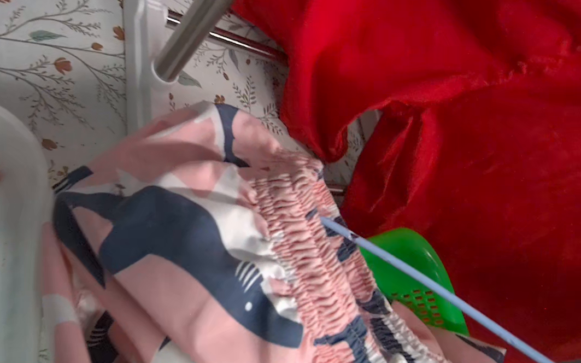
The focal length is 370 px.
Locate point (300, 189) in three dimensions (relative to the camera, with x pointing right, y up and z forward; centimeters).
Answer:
(0.3, -0.3, 17.3)

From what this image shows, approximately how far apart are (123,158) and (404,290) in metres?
0.36

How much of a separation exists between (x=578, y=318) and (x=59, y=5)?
0.57 m

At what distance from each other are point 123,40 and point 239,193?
26.8 cm

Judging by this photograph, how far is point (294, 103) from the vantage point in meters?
0.42

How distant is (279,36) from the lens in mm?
412

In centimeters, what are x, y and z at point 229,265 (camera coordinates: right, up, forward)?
(-2.6, -3.2, 14.8)

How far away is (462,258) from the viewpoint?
469 millimetres

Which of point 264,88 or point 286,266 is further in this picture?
point 264,88

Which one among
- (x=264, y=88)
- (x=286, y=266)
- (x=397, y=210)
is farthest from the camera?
(x=264, y=88)

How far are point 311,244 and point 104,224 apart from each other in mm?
90

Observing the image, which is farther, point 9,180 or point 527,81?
point 527,81

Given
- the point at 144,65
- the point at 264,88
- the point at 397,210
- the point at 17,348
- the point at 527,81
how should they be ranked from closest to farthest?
the point at 17,348 → the point at 144,65 → the point at 527,81 → the point at 397,210 → the point at 264,88

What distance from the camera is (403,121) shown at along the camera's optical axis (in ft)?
1.36

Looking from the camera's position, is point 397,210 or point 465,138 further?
point 397,210

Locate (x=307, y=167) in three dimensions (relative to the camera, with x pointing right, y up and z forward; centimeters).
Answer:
(0.7, 0.6, 18.5)

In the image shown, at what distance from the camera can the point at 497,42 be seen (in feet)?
1.20

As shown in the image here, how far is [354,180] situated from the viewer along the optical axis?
0.45 metres

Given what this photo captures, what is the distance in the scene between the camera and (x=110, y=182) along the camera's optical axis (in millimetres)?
165

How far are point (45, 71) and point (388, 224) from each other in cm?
38.2

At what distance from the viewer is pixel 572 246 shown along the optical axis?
0.41 metres

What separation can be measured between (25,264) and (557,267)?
47.9 centimetres

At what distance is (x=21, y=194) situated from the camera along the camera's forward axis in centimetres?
22.5
